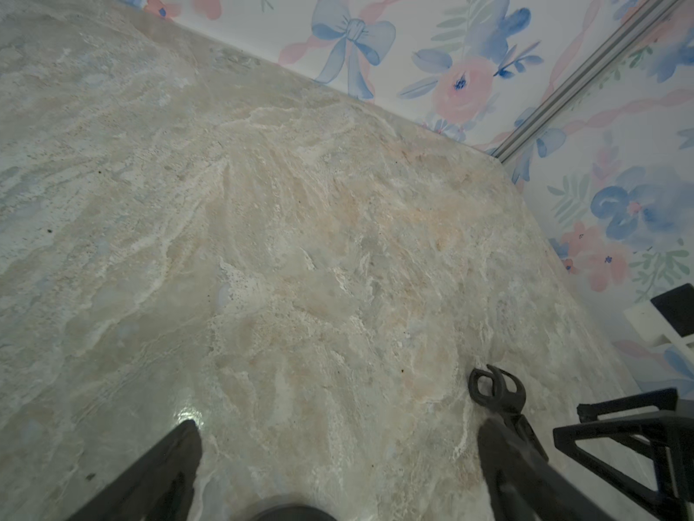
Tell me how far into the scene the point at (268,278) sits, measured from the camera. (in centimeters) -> 26.0 cm
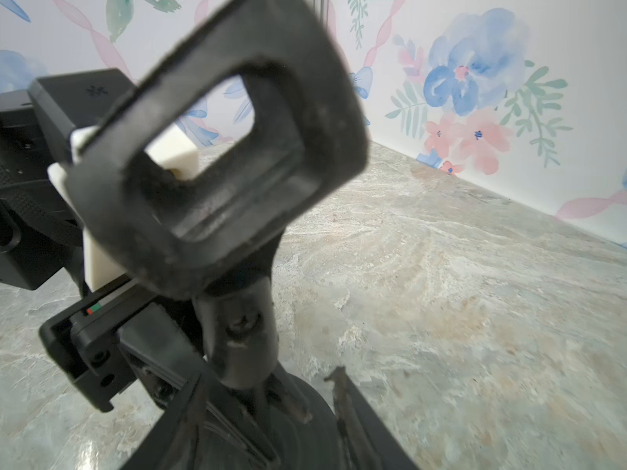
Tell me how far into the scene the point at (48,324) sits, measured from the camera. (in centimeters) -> 9.4 cm
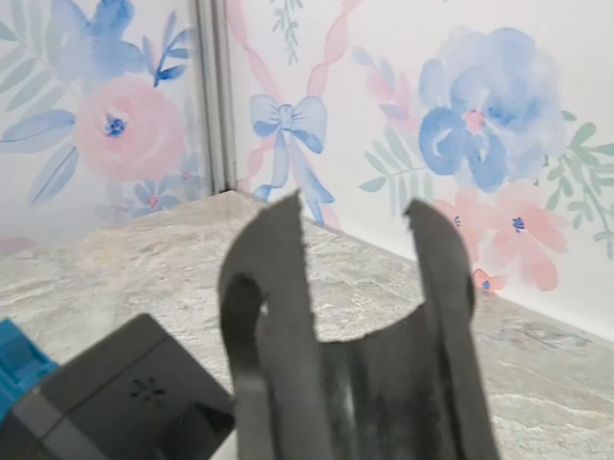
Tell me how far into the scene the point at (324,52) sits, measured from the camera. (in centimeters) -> 67.1 cm
